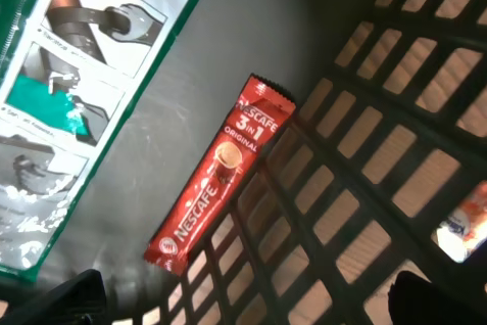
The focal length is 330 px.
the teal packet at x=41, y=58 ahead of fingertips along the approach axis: 10.8 cm
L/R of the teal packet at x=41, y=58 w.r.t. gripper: left
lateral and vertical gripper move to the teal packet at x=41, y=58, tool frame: left 10.5 cm; up 5.0 cm
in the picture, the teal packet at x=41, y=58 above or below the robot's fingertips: above
